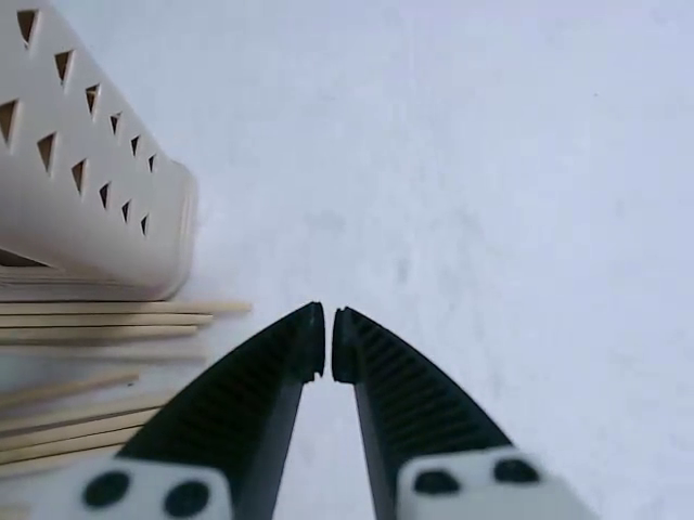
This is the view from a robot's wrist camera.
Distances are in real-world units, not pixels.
The distance of point (367, 335) from point (325, 126) is about 0.159 m.
From the lens, point (367, 335) is about 0.126 m away.
The photo places point (18, 324) at a depth of 0.231 m.
Point (325, 126) sits 0.259 m from the camera.
The z-distance from the camera to point (582, 347) is 0.227 m.
Point (328, 169) has a depth from the camera of 0.252 m.
